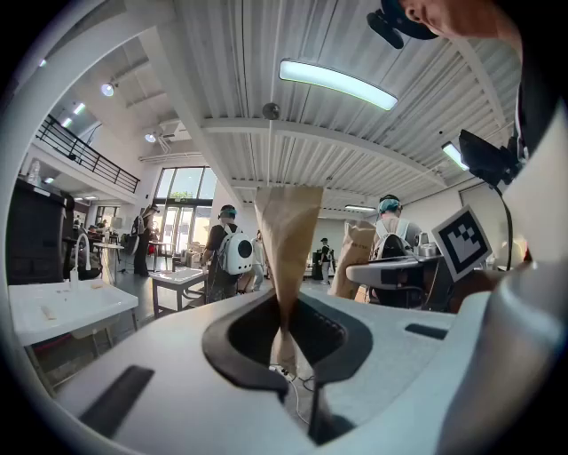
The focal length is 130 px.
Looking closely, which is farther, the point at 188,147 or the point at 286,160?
the point at 188,147

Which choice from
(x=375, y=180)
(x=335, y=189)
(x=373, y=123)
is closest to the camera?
(x=373, y=123)

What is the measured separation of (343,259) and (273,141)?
2367 millimetres

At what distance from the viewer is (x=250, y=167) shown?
2.90 meters

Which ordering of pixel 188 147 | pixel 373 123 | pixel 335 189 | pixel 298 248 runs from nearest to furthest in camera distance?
pixel 298 248 < pixel 373 123 < pixel 335 189 < pixel 188 147

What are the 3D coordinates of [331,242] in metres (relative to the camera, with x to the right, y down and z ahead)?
(1.881, 0.666, 5.036)

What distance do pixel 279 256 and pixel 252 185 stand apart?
12.247ft

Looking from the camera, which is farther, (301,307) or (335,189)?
(335,189)

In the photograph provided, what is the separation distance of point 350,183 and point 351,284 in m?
3.89

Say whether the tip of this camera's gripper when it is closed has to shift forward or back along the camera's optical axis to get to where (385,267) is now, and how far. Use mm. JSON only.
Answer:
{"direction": "forward", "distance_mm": 22}

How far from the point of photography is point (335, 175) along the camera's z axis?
307.4 cm

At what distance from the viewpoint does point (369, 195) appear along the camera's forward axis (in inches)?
161.79

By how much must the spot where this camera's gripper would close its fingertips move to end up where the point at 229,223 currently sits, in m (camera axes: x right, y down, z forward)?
(-0.595, -0.072, 1.285)

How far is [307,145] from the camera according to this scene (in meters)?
2.11

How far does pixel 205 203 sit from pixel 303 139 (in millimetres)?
4910

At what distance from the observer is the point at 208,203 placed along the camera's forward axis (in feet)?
17.19

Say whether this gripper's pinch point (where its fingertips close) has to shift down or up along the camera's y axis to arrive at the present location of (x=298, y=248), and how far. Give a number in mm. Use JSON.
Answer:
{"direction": "up", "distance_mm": 39}

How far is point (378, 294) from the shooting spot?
5.76 inches

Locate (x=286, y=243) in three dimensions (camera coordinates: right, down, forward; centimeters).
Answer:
(0.2, 1.1, 8.3)

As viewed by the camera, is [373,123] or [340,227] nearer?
[373,123]

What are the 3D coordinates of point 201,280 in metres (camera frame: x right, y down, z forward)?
(-0.987, 0.663, 1.390)

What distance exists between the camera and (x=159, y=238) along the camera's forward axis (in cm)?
455.4

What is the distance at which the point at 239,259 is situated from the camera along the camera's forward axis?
1.26m

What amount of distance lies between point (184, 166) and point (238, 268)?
6.60 m

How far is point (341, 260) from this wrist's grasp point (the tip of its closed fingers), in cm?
12.1

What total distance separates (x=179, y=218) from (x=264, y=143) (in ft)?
17.06

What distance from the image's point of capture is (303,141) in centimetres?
204.0
